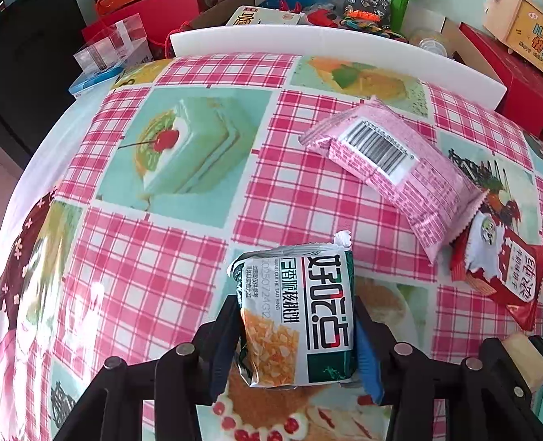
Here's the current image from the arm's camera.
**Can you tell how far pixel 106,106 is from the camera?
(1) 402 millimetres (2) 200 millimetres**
2

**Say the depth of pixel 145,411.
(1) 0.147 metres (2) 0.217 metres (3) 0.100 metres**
3

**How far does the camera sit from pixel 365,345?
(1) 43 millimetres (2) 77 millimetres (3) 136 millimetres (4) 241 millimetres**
2

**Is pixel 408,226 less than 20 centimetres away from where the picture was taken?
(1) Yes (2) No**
1

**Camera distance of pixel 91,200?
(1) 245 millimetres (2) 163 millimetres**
2

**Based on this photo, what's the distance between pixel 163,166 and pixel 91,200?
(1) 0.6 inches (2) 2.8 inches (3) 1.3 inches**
2

